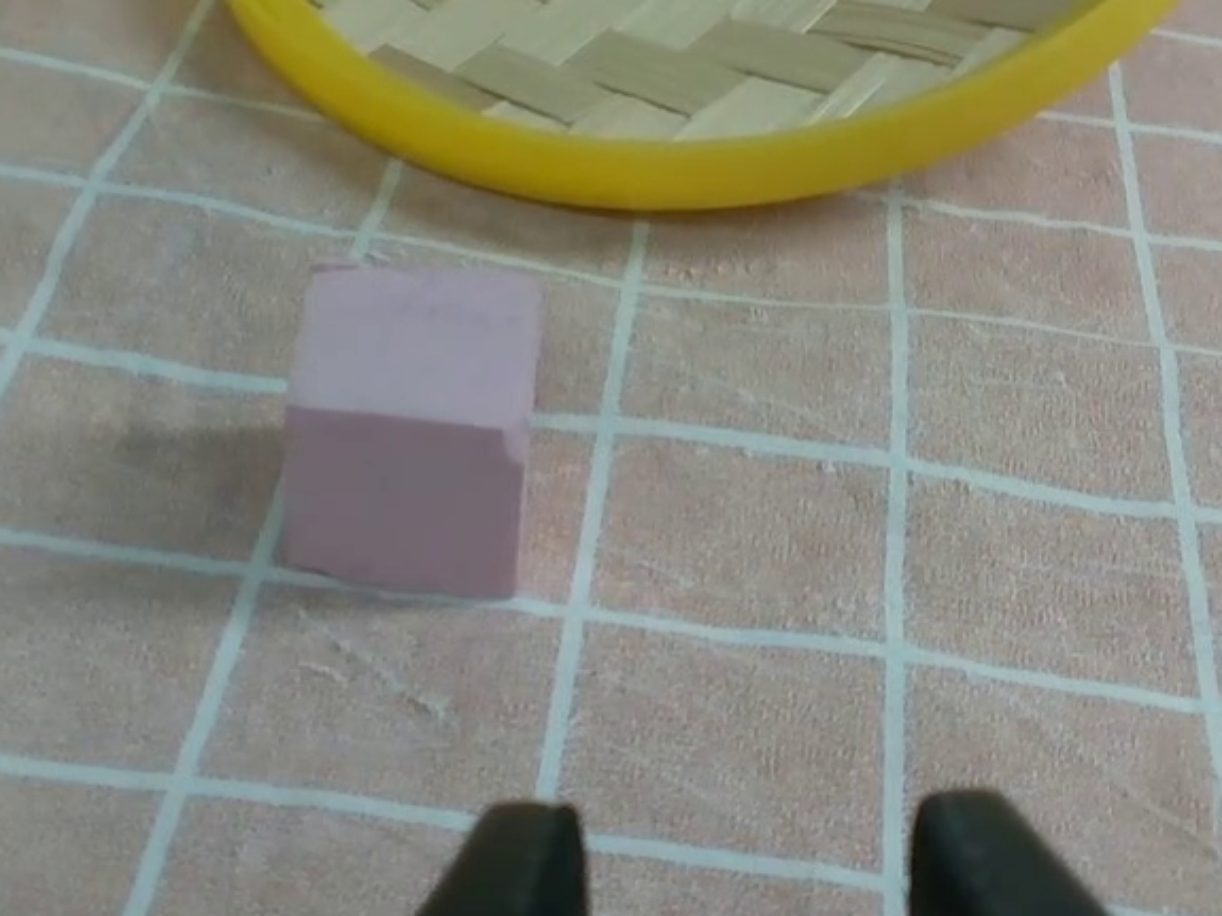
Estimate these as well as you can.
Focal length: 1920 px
Prompt: To centre the pink cube @ (423, 336) in a zoomed-in view, which direction should the image itself be dragged, right or left?
Response: right

Prompt: Imagine arms parked at each side of the frame. Which arm, right or left, would need to stretch more to reach the pink cube @ (423, 336)?
Response: right

